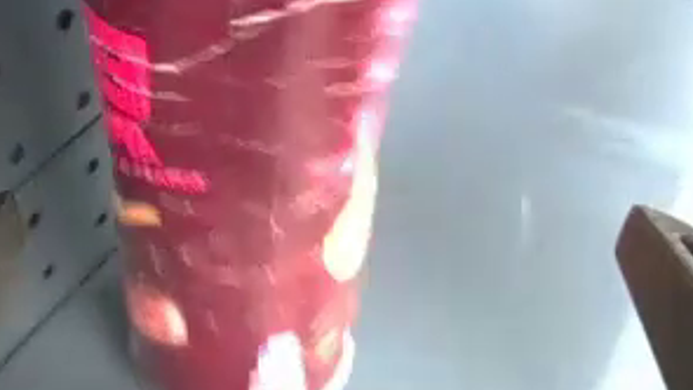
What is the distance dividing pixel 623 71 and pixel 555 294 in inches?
5.40

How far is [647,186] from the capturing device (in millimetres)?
308

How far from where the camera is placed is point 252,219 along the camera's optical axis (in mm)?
149

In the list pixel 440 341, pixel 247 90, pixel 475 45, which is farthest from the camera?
pixel 475 45

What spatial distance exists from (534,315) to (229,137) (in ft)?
0.517

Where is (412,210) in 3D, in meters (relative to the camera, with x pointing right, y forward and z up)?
(0.023, 0.283, -0.006)

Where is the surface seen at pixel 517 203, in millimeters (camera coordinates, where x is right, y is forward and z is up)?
(62, 292, -4)

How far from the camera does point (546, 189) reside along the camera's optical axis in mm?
300

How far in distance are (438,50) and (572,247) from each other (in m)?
0.116

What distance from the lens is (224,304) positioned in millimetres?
170

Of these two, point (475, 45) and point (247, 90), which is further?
point (475, 45)

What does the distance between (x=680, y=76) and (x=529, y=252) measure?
139 mm

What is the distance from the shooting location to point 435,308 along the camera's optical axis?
254mm

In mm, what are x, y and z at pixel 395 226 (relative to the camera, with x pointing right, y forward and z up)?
(17, 276, -12)

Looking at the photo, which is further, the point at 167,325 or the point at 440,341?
the point at 440,341

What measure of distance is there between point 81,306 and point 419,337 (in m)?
0.108

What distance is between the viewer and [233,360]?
18.7 cm

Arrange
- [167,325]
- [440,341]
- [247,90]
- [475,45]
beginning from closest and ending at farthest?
[247,90] < [167,325] < [440,341] < [475,45]

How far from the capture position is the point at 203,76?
0.123m

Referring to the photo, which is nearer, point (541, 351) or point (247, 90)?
point (247, 90)

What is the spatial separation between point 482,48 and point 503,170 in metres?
0.077

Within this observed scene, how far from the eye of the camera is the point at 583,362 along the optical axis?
248 mm

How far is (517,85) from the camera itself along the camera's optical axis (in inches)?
13.46
